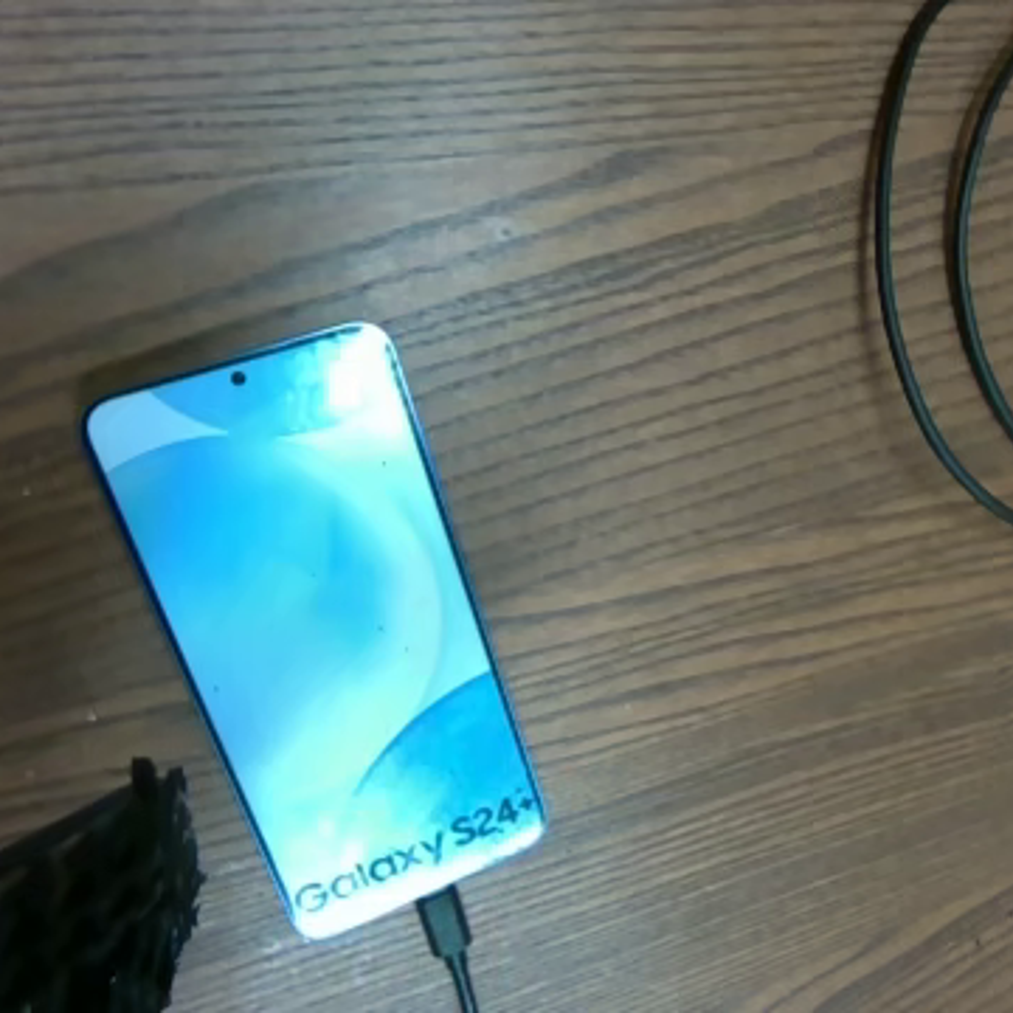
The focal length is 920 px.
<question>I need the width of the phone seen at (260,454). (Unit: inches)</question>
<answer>Close to 2.9 inches.</answer>
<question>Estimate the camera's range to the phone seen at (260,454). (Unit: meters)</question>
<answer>About 0.225 meters.</answer>
